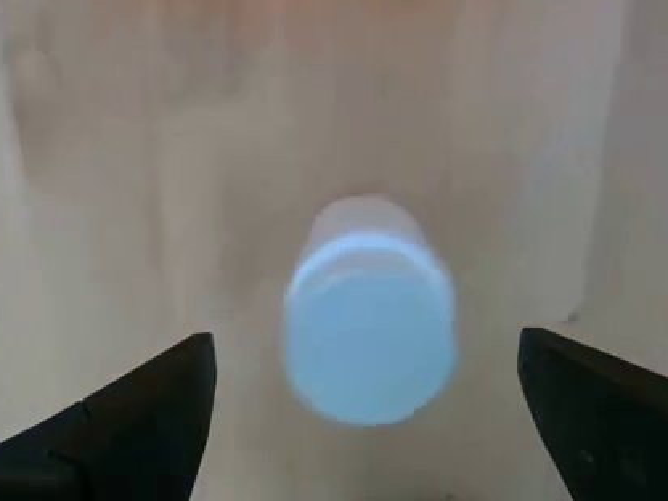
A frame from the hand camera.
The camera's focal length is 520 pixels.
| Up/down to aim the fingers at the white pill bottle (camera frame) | up |
